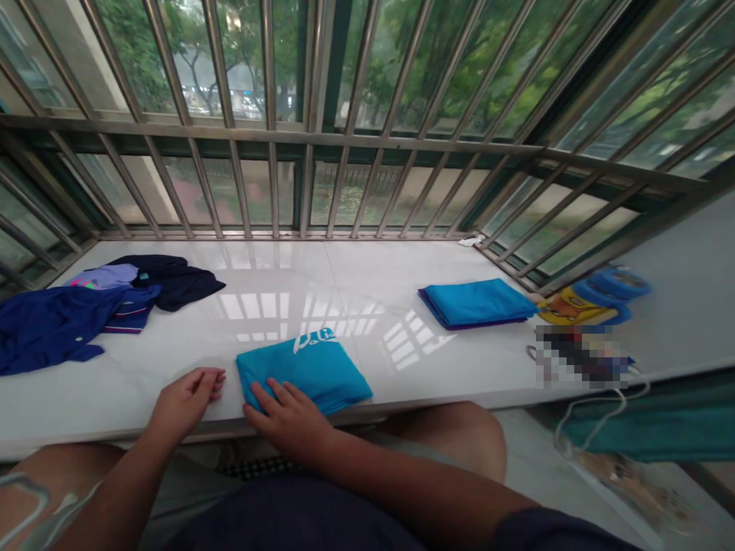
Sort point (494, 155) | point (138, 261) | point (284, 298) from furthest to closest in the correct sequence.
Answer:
point (284, 298), point (494, 155), point (138, 261)

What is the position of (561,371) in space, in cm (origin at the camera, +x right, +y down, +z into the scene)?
(47.5, 32.0, 74.2)

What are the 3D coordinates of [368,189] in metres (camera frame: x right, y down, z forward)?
(-0.003, -0.366, 0.766)

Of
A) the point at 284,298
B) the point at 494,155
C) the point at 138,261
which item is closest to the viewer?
the point at 138,261

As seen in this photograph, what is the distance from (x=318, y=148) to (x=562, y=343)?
36.82 inches

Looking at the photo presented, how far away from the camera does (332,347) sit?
0.528 m

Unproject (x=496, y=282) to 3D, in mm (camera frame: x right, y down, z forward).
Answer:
(348, 26, 765)

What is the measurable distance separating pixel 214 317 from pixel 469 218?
1422 mm

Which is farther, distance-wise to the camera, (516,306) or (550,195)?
(550,195)

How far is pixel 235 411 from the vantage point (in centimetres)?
40.3

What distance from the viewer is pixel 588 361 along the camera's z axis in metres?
0.725

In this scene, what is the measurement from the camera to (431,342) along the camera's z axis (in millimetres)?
1504

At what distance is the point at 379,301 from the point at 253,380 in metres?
0.861

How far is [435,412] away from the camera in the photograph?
69.0 cm

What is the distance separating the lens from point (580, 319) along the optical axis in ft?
2.447

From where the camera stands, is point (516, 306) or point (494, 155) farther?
point (494, 155)

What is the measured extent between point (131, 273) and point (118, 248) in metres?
0.254

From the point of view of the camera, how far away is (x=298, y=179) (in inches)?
28.29

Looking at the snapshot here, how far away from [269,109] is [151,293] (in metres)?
0.642

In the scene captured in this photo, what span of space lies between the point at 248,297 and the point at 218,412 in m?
0.864

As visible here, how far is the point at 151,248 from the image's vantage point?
653 mm

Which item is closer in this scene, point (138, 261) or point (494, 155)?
point (138, 261)

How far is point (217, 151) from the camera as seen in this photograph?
1.969 ft
